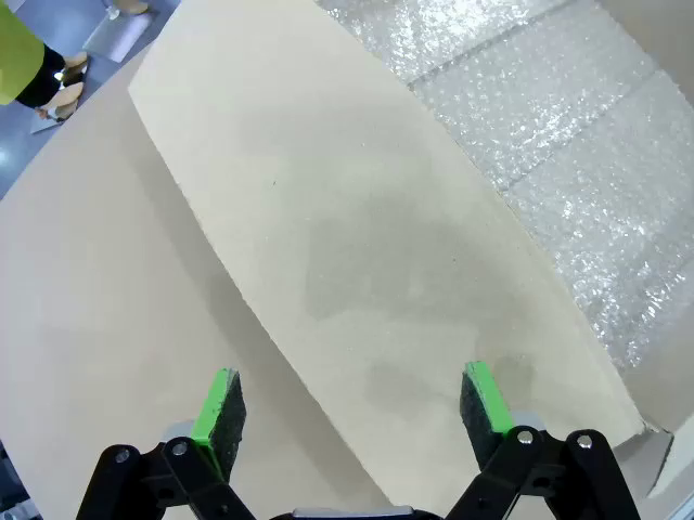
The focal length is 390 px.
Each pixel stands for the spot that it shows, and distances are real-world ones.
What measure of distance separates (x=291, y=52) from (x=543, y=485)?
0.20 meters

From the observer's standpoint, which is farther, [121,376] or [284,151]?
[121,376]

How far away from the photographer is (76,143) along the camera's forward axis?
277mm

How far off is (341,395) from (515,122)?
0.20 metres

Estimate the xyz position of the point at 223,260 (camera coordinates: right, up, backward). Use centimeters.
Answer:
(-7.0, 1.0, -20.2)

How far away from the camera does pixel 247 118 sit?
179 mm

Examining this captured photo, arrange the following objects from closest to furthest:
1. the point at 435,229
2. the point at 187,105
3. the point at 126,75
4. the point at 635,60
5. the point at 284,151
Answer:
the point at 435,229, the point at 284,151, the point at 187,105, the point at 635,60, the point at 126,75

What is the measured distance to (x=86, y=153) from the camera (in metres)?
0.28

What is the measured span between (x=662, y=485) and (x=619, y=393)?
0.652ft

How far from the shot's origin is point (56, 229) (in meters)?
0.27

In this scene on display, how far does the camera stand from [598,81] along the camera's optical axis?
22.7 centimetres

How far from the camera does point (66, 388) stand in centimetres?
25.9

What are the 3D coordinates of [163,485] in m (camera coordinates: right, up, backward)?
(-0.054, -0.058, -0.091)

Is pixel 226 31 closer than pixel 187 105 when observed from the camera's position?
Yes

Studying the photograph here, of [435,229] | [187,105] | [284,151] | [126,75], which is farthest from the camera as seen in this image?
[126,75]

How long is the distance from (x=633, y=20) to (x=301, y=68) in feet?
0.95

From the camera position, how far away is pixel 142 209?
0.865 ft

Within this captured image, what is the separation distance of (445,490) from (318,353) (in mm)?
93

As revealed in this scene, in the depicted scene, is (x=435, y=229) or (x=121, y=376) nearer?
(x=435, y=229)

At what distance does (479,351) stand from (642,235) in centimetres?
17.0

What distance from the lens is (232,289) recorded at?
0.825 feet

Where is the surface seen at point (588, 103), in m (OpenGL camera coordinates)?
(0.168, 0.126, -0.227)

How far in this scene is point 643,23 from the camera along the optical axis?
0.21 metres
